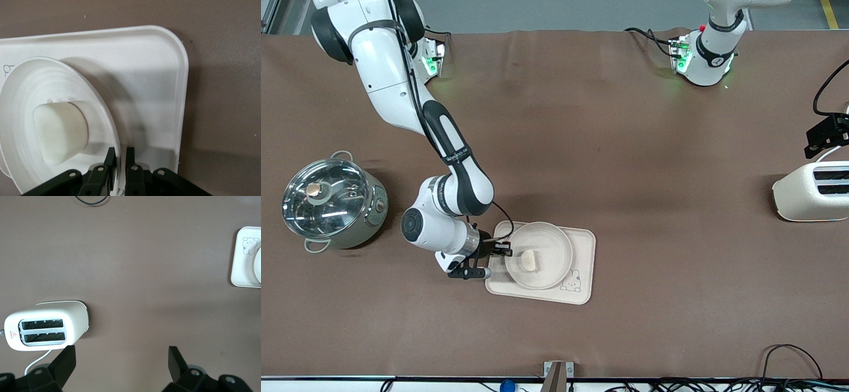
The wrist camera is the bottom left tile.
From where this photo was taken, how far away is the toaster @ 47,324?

51.0 cm

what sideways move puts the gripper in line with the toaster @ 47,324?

left 26.5 cm

